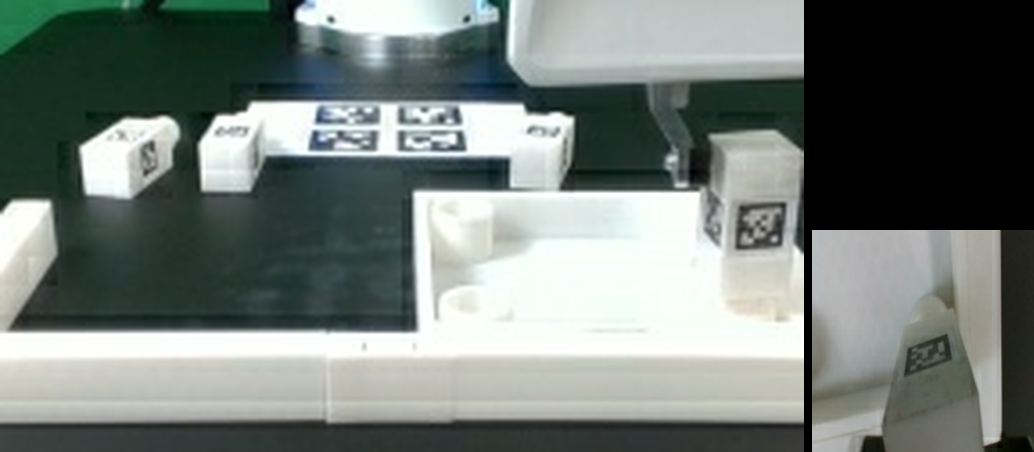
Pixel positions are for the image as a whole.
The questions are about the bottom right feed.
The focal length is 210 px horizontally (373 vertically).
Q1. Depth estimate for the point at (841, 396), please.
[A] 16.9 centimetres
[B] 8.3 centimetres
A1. [A]

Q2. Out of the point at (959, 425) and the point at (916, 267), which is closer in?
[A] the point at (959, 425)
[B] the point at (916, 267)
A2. [A]

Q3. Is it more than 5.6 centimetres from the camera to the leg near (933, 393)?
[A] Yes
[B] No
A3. [A]

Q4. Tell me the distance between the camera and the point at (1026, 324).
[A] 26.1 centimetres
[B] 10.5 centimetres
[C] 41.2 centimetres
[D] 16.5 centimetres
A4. [D]

